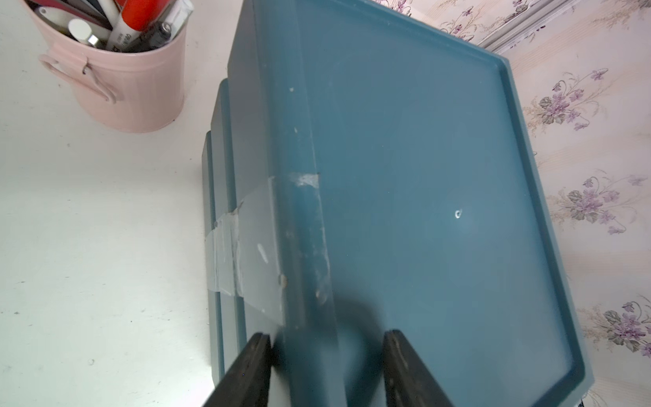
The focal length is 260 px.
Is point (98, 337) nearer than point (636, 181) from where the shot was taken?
Yes

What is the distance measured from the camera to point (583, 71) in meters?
0.57

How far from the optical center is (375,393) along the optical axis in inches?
3.52

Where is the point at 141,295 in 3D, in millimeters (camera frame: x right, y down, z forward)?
(-166, 77, 243)

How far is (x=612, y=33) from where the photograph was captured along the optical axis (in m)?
0.53

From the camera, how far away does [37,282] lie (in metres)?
0.21

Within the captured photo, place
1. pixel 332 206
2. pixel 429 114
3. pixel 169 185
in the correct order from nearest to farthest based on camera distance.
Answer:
pixel 332 206, pixel 429 114, pixel 169 185

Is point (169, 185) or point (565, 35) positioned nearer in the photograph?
point (169, 185)

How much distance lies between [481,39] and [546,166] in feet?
1.17

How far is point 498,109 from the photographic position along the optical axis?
180 mm

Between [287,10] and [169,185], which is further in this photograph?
[169,185]

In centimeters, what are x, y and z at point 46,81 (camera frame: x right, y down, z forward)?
(-25.1, -10.3, 23.6)

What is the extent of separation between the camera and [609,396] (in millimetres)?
549

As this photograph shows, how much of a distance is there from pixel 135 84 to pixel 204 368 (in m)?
0.24

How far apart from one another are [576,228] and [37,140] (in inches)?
34.99

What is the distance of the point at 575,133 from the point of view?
1.903 ft

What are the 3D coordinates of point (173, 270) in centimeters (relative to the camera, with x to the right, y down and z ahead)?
(-14.6, 6.0, 25.7)

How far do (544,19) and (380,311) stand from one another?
856 mm

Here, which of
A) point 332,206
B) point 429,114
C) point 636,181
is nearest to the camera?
point 332,206

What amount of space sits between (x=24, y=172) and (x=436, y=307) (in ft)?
1.05

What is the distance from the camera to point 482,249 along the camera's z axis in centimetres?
14.1

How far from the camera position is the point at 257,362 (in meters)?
0.08

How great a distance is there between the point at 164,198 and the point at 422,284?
25.4cm
